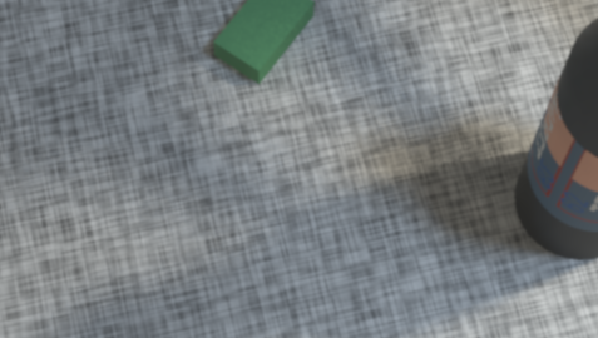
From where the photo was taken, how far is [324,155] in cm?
69.5

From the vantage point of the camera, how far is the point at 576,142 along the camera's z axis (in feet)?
1.884

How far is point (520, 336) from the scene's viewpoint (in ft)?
2.173

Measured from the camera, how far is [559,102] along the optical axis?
0.576m

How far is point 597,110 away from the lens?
1.795 ft

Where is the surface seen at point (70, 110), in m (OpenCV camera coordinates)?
(-0.111, -0.028, 0.702)

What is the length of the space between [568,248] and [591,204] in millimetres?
57

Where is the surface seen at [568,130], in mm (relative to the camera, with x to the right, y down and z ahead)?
(108, -15, 575)

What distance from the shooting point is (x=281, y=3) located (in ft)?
2.325

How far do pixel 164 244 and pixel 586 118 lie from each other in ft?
0.721

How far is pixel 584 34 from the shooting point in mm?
558

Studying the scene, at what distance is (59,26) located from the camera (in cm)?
71.9

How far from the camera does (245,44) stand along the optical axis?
27.55 inches

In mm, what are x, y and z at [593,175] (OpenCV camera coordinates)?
(120, 3, 587)
